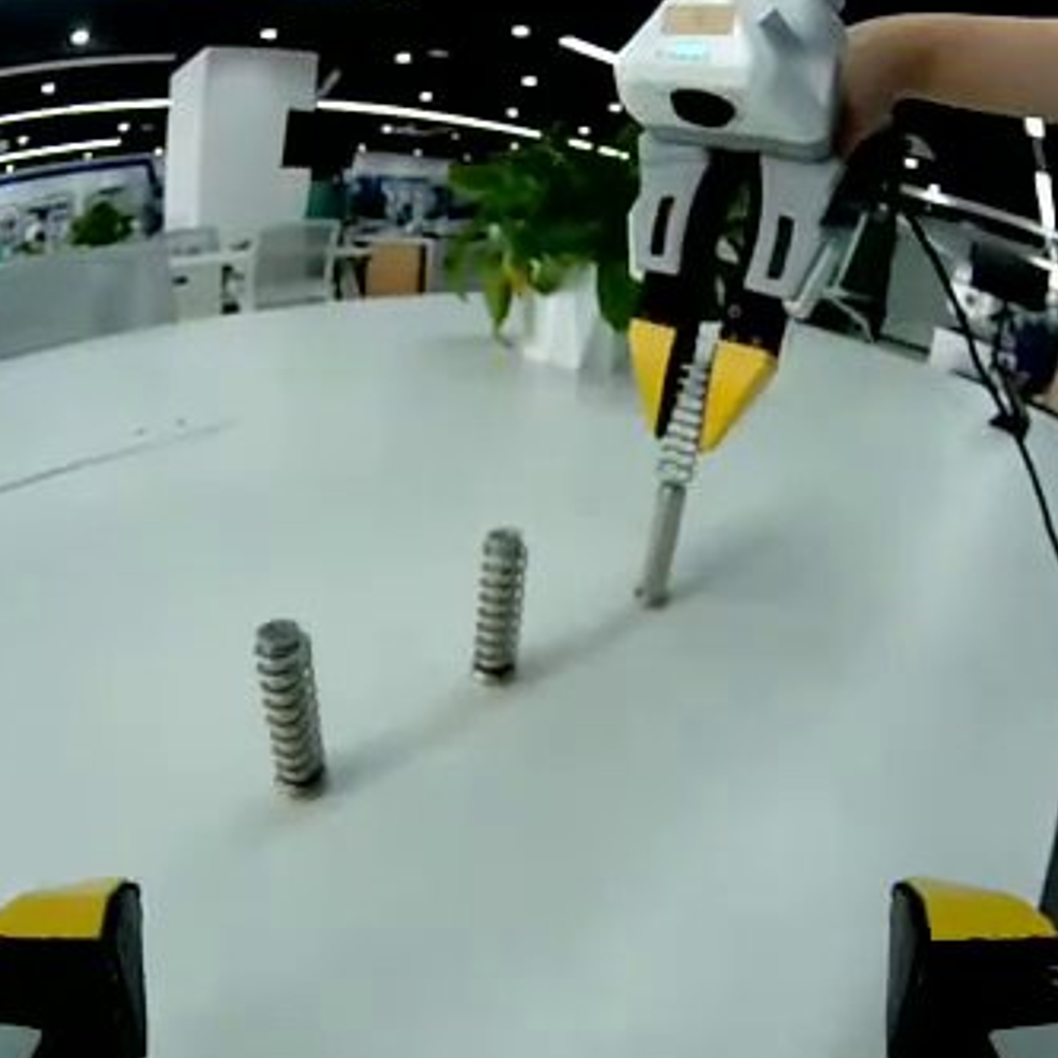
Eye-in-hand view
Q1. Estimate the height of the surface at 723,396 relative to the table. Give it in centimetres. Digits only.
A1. 10.2

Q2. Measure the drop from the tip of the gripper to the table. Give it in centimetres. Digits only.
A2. 4.8

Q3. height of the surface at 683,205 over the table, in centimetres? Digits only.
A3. 17.5

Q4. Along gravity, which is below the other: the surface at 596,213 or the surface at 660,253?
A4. surface at 660,253

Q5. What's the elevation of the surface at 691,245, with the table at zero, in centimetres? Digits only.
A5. 15.9

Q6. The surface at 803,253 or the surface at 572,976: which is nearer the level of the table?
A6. surface at 572,976

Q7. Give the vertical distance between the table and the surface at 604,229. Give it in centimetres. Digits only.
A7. 16.1

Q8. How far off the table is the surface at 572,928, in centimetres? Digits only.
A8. 0.0

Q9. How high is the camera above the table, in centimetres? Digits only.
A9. 15.9

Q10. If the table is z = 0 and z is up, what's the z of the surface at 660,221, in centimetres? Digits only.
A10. 16.6

